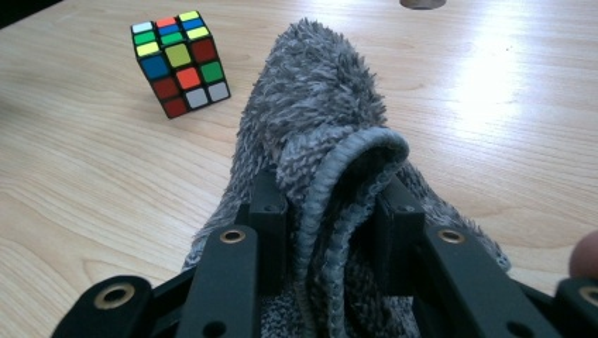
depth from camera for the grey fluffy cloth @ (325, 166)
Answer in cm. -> 7.2 centimeters.
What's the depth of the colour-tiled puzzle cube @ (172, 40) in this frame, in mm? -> 221 millimeters.
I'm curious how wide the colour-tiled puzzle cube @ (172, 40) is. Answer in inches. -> 2.2 inches.
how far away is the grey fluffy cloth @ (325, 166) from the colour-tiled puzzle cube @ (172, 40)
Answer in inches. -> 7.9 inches.
